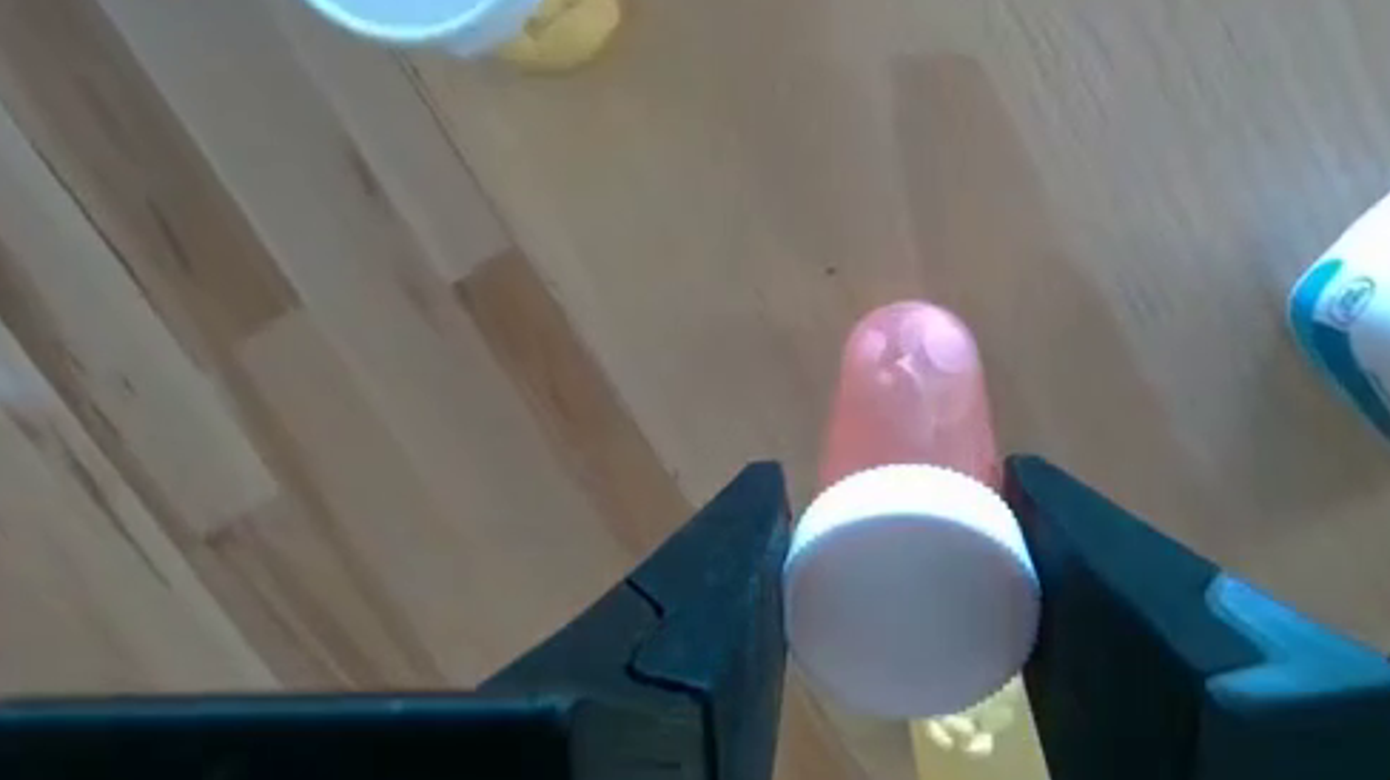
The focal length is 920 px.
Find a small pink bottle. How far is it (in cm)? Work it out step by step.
Location: (912, 596)
Edge pixels: (792, 541), (996, 489)
Span in pixels = sqrt((996 - 792)**2 + (541 - 489)**2) = 211 px
Physical span ~ 2.0 cm
Distance = focal length * physical span / span in pixels = 920 * 2.0 / 211 = 8.7 cm
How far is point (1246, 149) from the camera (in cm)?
30.7
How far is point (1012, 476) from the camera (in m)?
0.10
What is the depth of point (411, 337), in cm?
30.2
